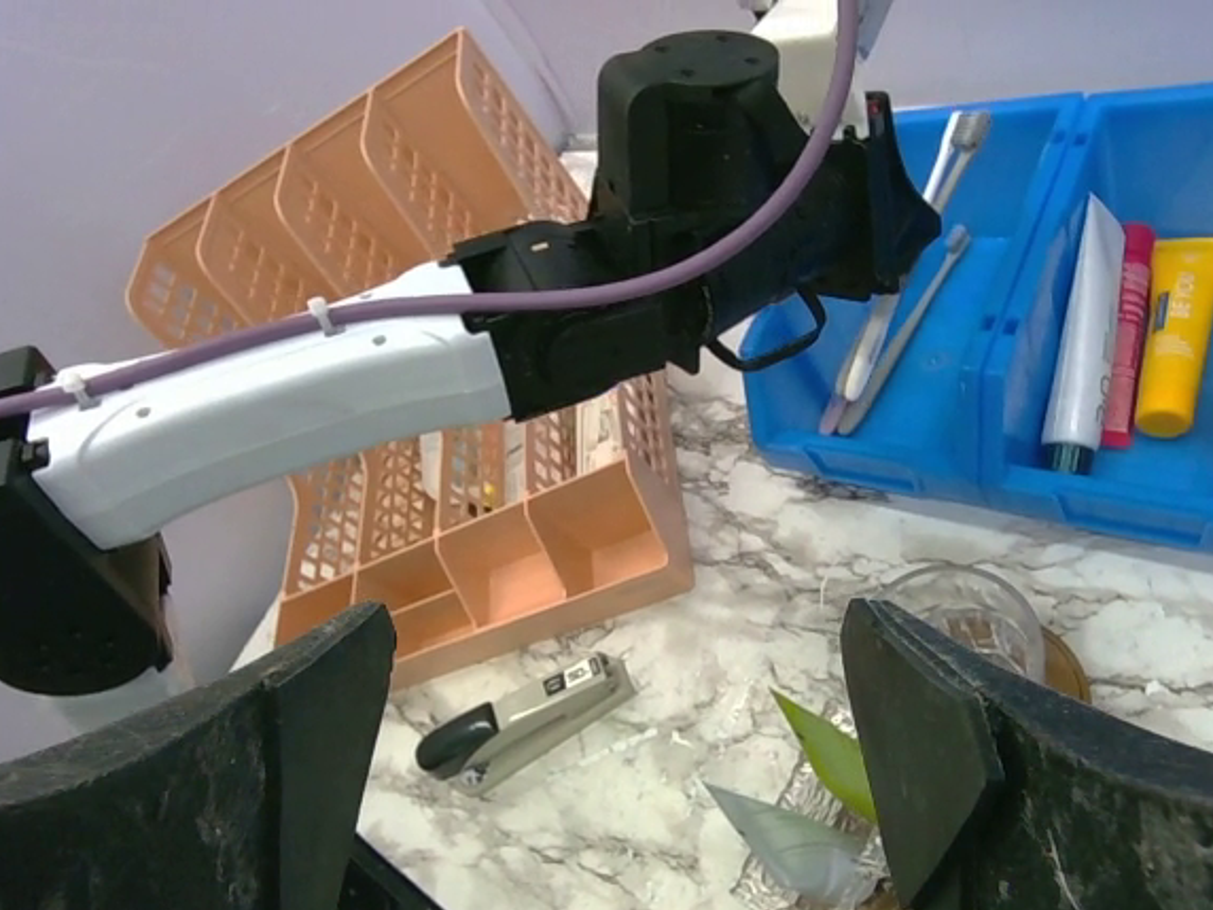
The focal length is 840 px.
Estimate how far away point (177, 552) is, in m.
0.787
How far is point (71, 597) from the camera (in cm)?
32.7
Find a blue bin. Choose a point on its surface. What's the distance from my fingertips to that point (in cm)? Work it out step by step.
Where the fingertips would meet: pixel (616, 615), depth ~ 14.9 cm
Blue bin: pixel (1199, 160), depth ~ 48.0 cm
Forward = object depth - fingertip depth = 48.0 - 14.9 = 33.1 cm
Right of the fingertips ~ 32.4 cm
Down from the fingertips ~ -22.4 cm
Total distance = sqrt(forward**2 + right**2 + down**2) = sqrt(33.1**2 + 32.4**2 + (-22.4)**2) = 51.5 cm
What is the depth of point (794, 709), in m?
0.335
